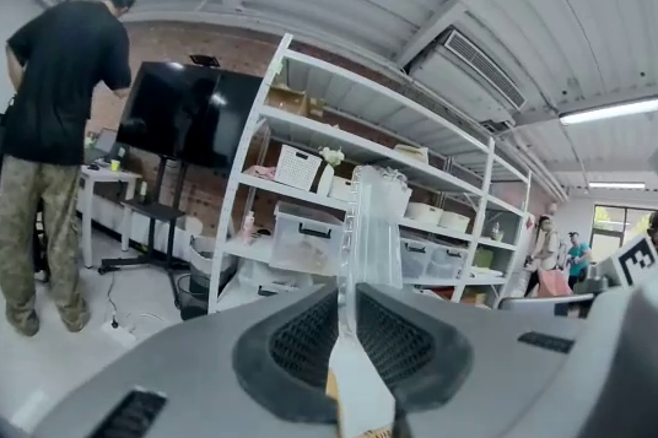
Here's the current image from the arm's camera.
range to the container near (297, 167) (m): 1.065
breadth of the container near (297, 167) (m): 0.224
